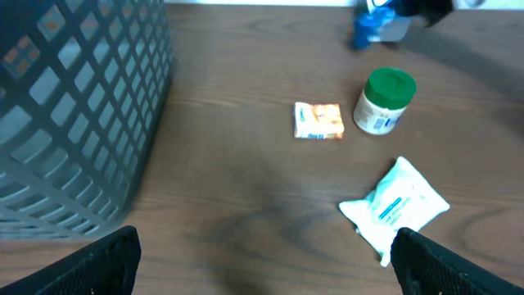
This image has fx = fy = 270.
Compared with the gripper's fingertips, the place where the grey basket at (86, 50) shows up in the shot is higher.
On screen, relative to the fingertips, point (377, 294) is lower.
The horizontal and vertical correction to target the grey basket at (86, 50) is 14 cm left and 5 cm up.
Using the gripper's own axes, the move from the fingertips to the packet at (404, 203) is 17 cm right, 13 cm down and 19 cm forward.
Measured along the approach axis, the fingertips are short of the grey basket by 15 cm.
